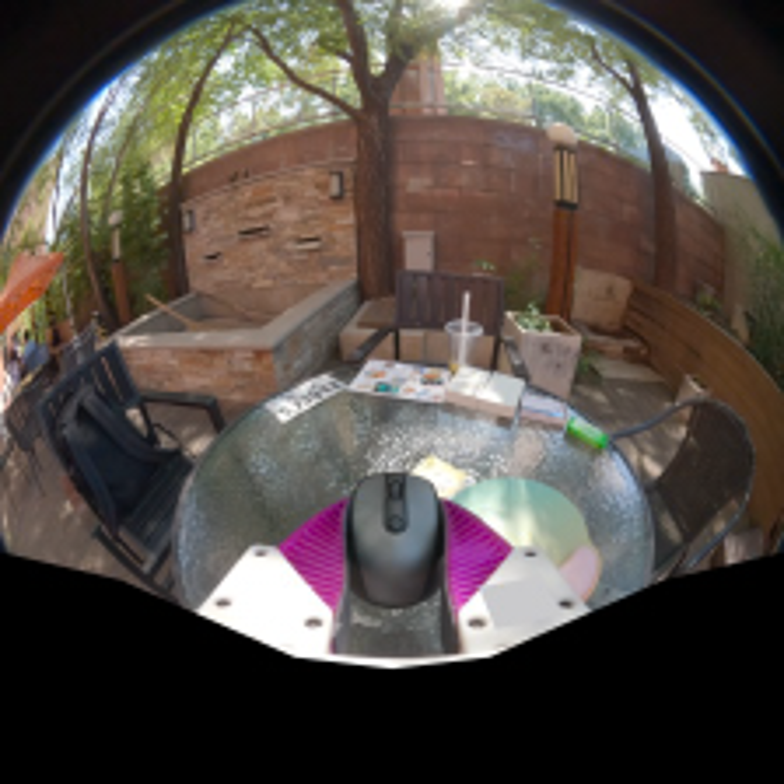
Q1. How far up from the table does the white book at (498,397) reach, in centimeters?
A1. Its top is 2.9 centimeters up.

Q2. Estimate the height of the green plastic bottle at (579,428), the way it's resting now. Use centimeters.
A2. It stands 1.9 centimeters high.

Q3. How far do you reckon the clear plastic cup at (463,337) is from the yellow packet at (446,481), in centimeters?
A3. 35.2 centimeters

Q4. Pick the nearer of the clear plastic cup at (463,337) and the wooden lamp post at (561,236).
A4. I'd say the clear plastic cup.

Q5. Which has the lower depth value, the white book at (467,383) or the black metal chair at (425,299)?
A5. The white book.

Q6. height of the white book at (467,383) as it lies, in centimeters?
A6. It's 3.2 centimeters tall.

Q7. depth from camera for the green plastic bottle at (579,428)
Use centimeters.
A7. 51.2 centimeters from the camera.

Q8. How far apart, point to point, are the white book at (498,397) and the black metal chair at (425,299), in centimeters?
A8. Roughly 83.4 centimeters.

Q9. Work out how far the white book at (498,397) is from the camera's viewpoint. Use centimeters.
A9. Roughly 59.9 centimeters.

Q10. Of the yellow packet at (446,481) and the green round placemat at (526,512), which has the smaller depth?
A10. The closer one is the green round placemat.

